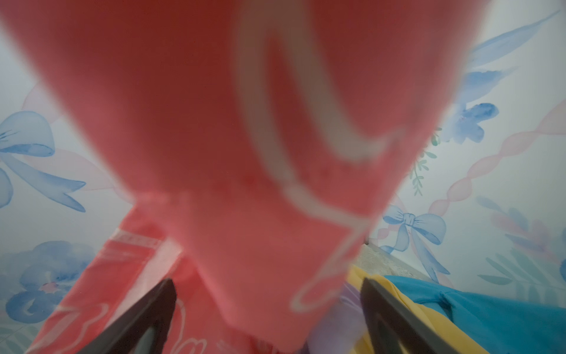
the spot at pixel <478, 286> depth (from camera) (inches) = 14.4
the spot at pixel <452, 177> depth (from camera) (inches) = 14.7
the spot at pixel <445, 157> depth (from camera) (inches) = 14.9
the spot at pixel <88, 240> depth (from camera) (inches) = 13.6
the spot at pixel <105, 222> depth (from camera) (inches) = 13.7
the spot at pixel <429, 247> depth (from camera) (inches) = 17.0
